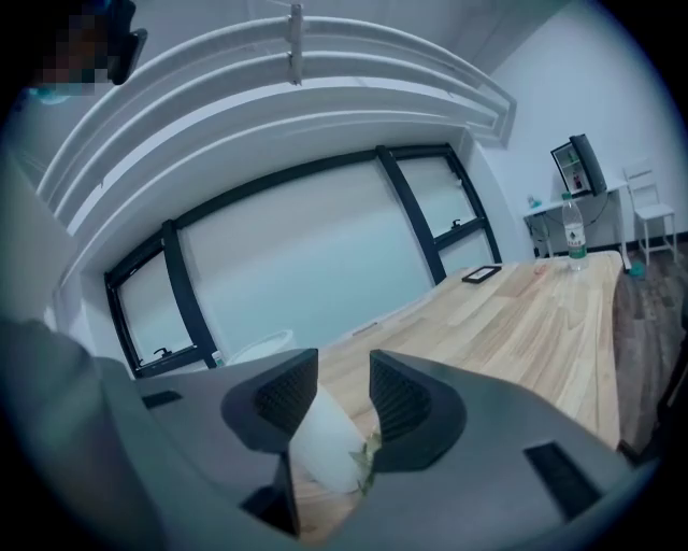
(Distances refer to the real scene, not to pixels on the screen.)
Please determine how far apart the spot at [302, 200] and the spot at [316, 208] are. No need to be exact. Say it as you would aloud.
Answer:
four inches
need distance the spot at [374, 256] to the spot at [283, 164]
No need to be exact. Say it as you would aloud.
Answer:
thirty-five inches
Is the spot at [439, 165] or the spot at [302, 200] the nearer one?
Answer:
the spot at [302, 200]
Which is at a greater distance from the camera, the spot at [374, 256] or the spot at [409, 324]?
Answer:
the spot at [374, 256]
Using depth, how far is the spot at [439, 165] from the spot at [409, 324]? No need to be exact. Say it as you would aloud.
Answer:
sixty-four inches
How much distance separates the camera from the spot at [283, 164]? No need to be exact. Say it as you would aloud.
Answer:
thirty-six inches
